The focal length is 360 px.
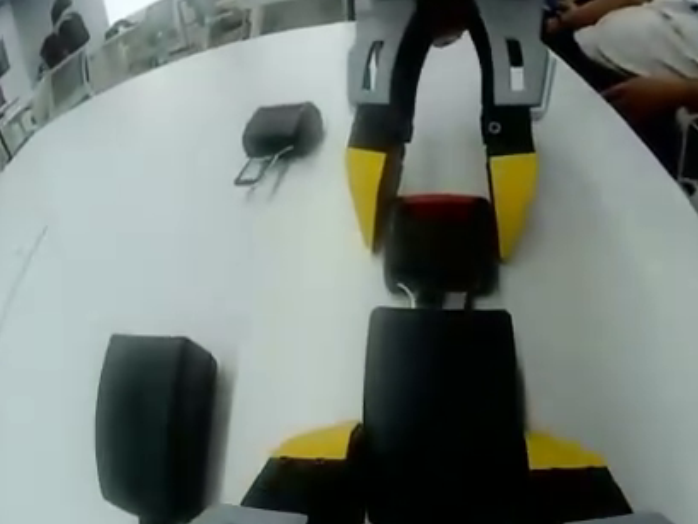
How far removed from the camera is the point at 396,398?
0.335 feet

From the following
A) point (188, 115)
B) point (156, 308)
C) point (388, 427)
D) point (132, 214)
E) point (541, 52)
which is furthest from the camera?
point (188, 115)

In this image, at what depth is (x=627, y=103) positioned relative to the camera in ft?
1.691

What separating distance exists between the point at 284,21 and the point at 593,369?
7.512 ft

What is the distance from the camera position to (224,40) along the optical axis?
178.9 cm

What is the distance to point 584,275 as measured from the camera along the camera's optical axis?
5.87 inches

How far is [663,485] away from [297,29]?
0.686m

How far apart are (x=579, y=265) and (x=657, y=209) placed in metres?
0.090

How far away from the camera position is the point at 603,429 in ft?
0.339

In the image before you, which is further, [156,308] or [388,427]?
[156,308]

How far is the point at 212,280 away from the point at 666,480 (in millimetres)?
234

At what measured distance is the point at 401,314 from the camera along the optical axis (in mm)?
119

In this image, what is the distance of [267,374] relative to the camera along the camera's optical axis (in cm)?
14.8

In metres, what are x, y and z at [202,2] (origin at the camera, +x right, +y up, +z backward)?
(-1.008, 1.533, -1.665)

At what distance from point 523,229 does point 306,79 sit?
0.284 metres

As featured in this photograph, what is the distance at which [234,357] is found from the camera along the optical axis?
0.156 m

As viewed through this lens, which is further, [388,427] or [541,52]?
[541,52]

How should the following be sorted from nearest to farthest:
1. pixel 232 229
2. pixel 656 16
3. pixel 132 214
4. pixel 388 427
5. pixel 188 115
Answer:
pixel 388 427 < pixel 232 229 < pixel 132 214 < pixel 188 115 < pixel 656 16

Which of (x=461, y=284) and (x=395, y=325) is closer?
(x=395, y=325)

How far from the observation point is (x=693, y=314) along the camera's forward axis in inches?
4.69

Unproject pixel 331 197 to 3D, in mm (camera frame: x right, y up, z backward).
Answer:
(-11, 38, -214)

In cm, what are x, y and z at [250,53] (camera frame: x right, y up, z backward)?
(-16.5, 30.5, -46.7)

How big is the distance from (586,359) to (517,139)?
0.331 feet
